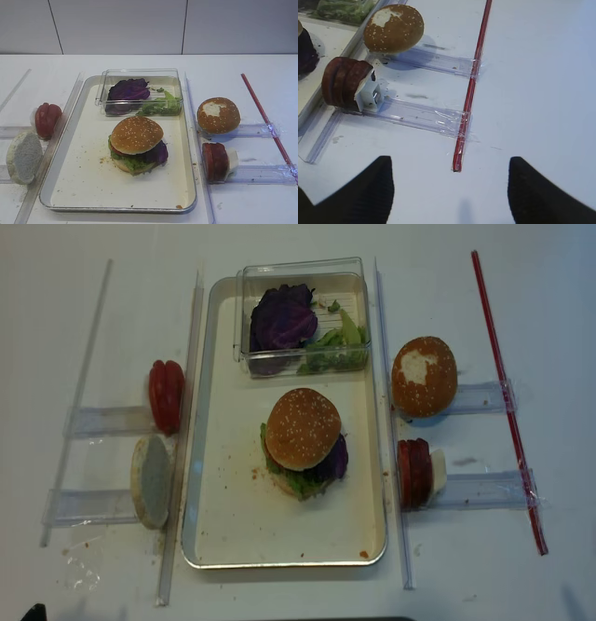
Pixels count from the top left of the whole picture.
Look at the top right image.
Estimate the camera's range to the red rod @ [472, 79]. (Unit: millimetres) 384 mm.
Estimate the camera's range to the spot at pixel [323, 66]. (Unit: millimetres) 371 mm.
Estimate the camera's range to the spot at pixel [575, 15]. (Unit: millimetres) 507 mm.
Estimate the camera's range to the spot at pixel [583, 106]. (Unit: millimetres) 369 mm.
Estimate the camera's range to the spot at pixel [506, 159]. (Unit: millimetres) 312 mm.
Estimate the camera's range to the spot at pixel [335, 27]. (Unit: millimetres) 422 mm.
